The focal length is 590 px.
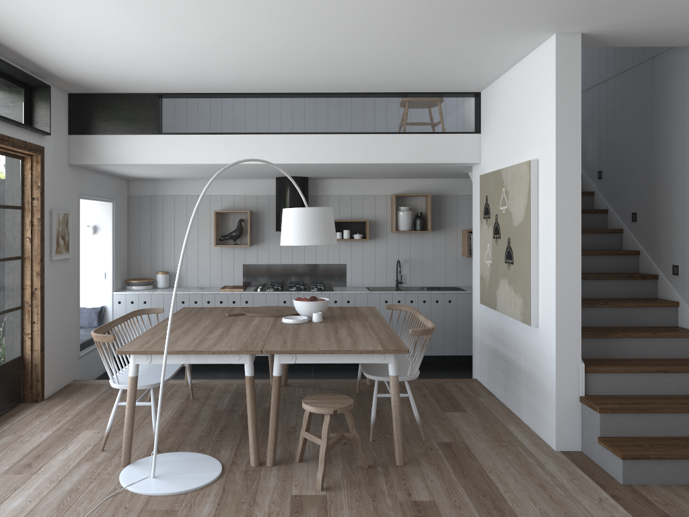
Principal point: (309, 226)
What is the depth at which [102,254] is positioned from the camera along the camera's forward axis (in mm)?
7159

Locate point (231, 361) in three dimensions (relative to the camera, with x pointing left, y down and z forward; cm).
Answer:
(50, 87, 384)

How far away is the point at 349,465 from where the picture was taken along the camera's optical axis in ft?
12.5

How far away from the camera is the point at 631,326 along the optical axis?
4609 mm

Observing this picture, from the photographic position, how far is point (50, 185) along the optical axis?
543 cm

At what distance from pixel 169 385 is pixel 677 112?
500 cm

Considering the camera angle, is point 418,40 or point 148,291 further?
point 148,291

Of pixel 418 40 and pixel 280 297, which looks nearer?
pixel 418 40

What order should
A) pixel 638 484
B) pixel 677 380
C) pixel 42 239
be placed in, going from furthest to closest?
pixel 42 239, pixel 677 380, pixel 638 484

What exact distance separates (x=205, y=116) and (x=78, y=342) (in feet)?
8.65

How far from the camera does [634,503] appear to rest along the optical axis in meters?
3.28

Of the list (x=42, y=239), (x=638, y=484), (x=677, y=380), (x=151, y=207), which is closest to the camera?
(x=638, y=484)

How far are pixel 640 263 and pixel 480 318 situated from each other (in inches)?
58.3

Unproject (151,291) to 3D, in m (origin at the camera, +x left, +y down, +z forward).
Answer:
(1.93, 0.79, 7.20)

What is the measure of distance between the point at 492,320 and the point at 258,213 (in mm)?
3429

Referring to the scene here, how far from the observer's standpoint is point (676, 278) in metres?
4.67

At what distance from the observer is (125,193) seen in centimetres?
763

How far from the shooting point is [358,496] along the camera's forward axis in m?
3.38

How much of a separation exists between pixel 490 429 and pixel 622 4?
3.04m

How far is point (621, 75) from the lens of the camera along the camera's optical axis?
18.1 ft

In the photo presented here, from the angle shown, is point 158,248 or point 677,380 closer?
point 677,380

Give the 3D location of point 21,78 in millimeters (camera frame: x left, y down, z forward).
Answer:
(2408, -1232, 4946)

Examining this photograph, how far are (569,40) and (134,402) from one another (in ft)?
12.4
